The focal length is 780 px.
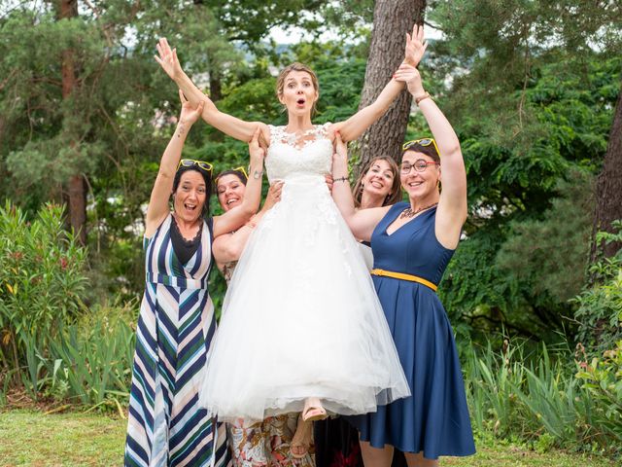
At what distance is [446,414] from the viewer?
12.2 feet

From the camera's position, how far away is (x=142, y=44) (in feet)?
42.2

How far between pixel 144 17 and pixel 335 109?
3.91m

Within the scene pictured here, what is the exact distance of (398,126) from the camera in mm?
7039

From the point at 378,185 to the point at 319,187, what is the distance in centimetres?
50

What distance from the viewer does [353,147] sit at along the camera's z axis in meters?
6.95

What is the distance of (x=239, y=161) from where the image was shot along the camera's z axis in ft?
35.4

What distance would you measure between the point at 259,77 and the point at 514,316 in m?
6.77

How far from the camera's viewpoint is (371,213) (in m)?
4.18

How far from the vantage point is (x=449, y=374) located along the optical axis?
12.3 ft

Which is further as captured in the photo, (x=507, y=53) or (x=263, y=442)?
(x=507, y=53)

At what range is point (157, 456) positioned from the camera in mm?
4109

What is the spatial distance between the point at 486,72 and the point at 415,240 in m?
4.84

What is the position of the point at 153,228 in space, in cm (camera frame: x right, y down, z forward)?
(-88, -3, 434)

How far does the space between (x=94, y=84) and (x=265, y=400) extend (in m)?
11.0

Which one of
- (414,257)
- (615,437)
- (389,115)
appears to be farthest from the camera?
(389,115)

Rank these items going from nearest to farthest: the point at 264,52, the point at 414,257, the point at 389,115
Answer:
1. the point at 414,257
2. the point at 389,115
3. the point at 264,52

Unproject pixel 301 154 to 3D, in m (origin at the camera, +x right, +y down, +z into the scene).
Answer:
(-0.05, -0.42, 4.15)

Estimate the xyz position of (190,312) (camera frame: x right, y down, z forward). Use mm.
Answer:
(-651, 429, 4203)

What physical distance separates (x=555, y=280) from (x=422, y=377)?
5.66 m

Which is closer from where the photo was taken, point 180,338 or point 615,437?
point 180,338

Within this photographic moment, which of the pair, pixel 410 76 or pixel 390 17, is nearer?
pixel 410 76

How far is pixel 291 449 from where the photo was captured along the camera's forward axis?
4062 millimetres
